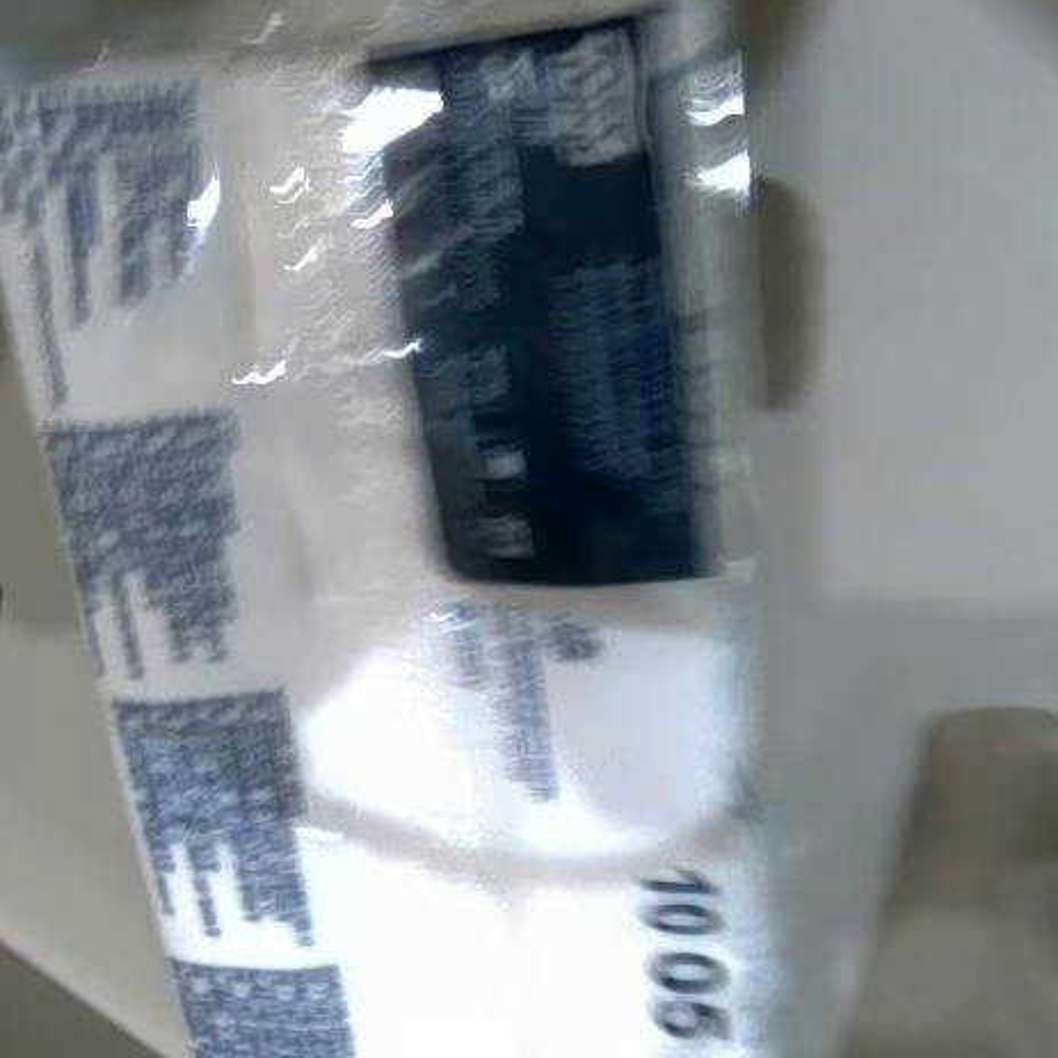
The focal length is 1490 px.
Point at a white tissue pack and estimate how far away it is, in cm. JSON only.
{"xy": [366, 215], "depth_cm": 18.3}
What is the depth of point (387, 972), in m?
0.226
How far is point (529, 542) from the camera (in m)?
0.195
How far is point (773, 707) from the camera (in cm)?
24.0
